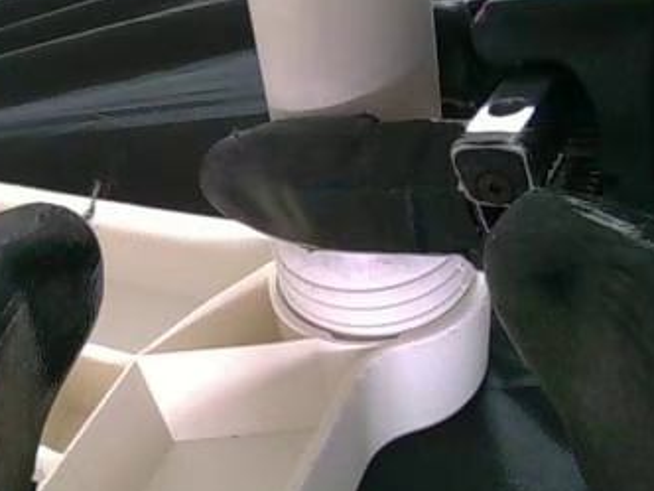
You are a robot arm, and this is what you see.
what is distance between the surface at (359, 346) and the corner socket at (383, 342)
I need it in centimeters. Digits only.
0.6

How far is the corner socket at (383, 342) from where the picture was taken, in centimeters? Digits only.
19.6

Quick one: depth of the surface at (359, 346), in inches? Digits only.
7.7

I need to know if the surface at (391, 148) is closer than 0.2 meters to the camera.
yes

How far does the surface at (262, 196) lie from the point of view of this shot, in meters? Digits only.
0.165

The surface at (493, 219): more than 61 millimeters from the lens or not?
yes

